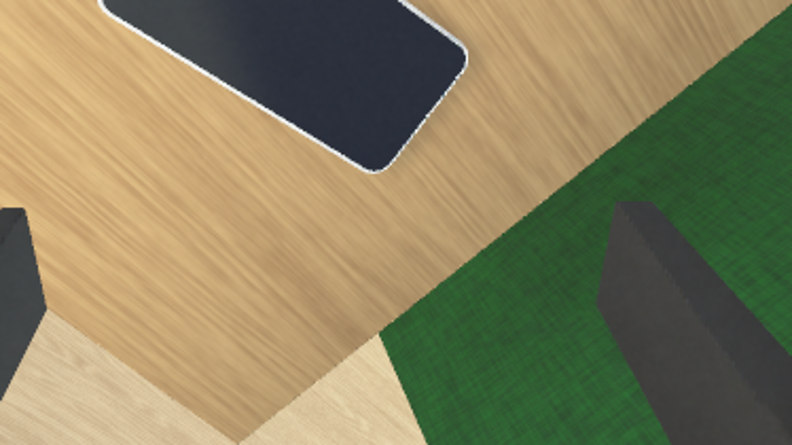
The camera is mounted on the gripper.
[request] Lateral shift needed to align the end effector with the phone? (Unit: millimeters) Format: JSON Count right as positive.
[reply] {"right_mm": -16}
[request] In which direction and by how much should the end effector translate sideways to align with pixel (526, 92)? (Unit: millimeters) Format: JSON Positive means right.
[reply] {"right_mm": 104}
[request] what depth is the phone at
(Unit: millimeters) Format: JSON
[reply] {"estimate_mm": 324}
